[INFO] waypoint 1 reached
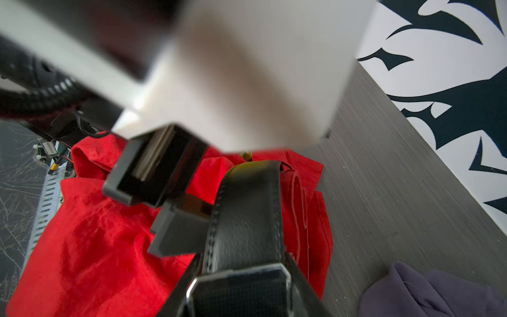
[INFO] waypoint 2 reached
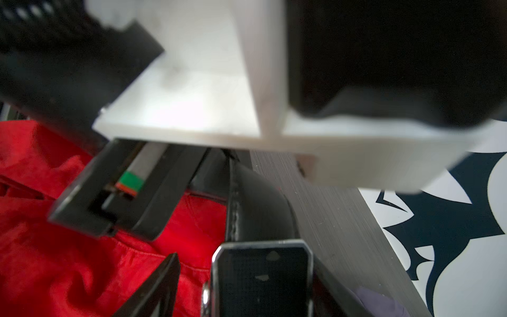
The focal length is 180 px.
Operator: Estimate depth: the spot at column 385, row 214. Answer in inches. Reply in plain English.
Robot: 18.4 in.
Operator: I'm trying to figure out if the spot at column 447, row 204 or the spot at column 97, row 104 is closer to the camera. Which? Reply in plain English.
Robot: The spot at column 97, row 104 is closer to the camera.
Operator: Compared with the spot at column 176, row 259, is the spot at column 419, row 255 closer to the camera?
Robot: no
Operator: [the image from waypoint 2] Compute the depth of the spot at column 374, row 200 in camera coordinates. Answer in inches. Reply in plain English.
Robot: The camera is 19.3 in from the spot at column 374, row 200.
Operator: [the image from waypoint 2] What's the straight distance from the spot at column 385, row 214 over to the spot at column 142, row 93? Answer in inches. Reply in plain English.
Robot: My estimate is 23.4 in.
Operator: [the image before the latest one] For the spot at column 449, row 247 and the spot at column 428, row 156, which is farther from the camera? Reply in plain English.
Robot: The spot at column 428, row 156, it's more distant.
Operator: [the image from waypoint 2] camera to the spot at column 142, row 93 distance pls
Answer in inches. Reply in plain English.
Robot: 2.5 in from the camera.
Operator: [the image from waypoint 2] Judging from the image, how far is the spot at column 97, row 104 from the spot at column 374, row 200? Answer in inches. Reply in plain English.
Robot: Estimated: 23.8 in.
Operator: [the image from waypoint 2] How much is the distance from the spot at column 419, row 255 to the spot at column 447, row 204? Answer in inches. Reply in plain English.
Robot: Estimated: 5.2 in.
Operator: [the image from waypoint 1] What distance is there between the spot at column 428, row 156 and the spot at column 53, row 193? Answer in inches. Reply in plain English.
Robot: roughly 32.4 in
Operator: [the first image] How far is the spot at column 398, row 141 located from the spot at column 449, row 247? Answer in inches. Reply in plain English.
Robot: Around 8.4 in.
